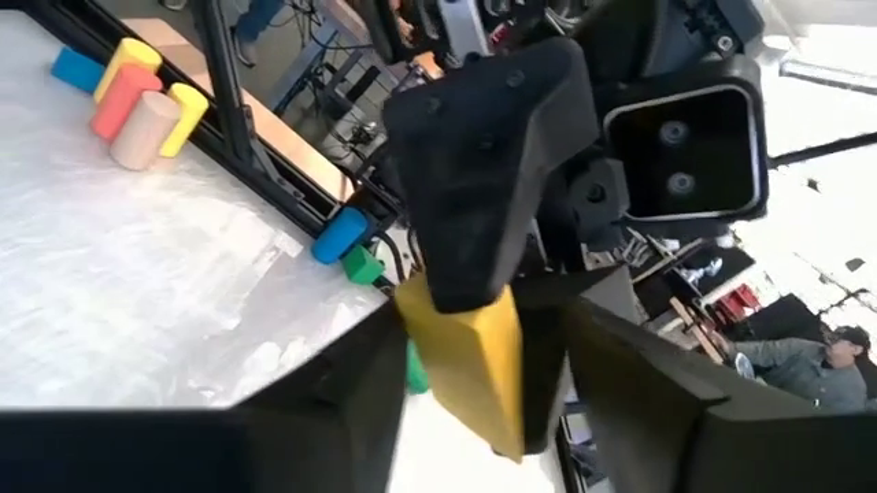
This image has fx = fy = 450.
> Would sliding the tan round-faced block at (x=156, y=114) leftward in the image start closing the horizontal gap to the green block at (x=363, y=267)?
no
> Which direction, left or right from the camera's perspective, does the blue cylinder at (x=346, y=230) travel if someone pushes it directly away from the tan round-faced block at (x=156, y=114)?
right
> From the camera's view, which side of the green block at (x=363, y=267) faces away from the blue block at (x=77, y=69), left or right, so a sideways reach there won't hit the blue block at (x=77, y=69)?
right
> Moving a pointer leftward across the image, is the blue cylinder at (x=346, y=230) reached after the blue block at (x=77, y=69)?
no
